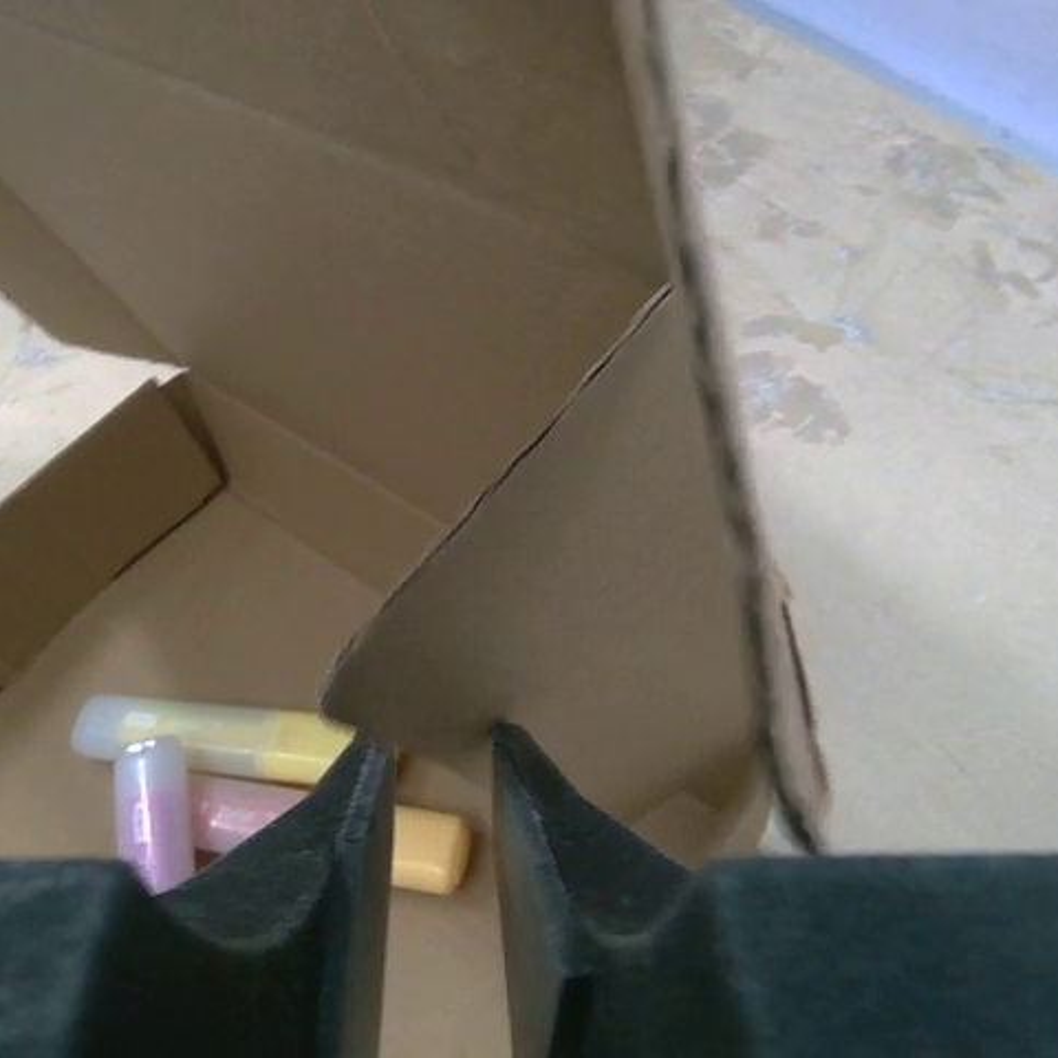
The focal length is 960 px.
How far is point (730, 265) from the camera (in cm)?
44.0
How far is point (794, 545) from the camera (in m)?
0.350
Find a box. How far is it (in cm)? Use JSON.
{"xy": [402, 527], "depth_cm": 30.6}
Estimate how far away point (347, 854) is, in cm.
8.8
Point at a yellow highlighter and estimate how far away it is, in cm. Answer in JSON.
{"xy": [247, 743], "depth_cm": 31.9}
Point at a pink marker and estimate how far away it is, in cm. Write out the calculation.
Pixel: (148, 765)
Opposite edges: (118, 817), (188, 813)
Span in the image = √((188 - 118)² + (817 - 813)²) = 70 px
Actual span ≈ 2.3 cm
Depth = focal length × actual span / span in the image = 960 × 2.3 / 70 = 31.5 cm
